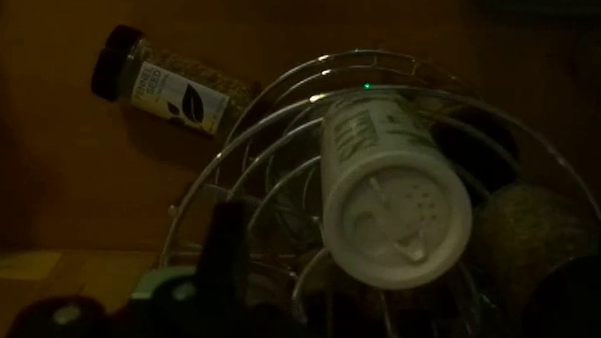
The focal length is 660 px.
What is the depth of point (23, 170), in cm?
43.2
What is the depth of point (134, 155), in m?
0.427
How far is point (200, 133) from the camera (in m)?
0.384
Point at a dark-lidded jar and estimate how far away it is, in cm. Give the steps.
Pixel: (145, 77)
Edges: (99, 53), (237, 120)
Size in pixels = sqrt((237 - 99)^2 + (120 - 53)^2) = 153 px
Physical size: about 8.5 cm
Distance from the camera = focal length * physical size / size in pixels = 660 * 8.5 / 153 = 36.7 cm
